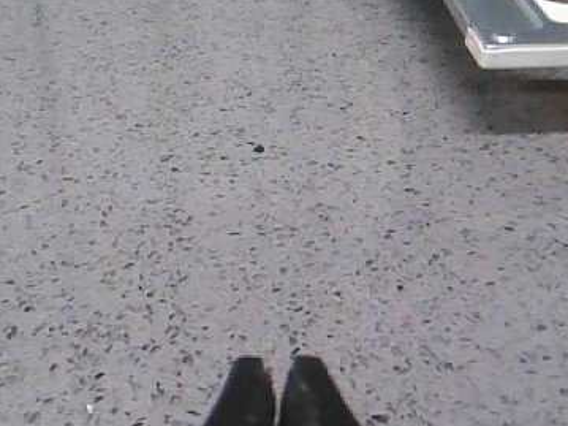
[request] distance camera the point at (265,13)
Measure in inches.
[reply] around 14.1 inches
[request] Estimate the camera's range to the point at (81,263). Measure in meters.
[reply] around 0.212 meters
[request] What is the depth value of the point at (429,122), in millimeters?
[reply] around 275 millimeters
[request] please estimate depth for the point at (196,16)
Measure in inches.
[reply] around 14.0 inches
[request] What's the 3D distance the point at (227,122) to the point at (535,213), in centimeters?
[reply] around 10.9 centimeters
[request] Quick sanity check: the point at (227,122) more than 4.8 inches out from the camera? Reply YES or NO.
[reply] YES
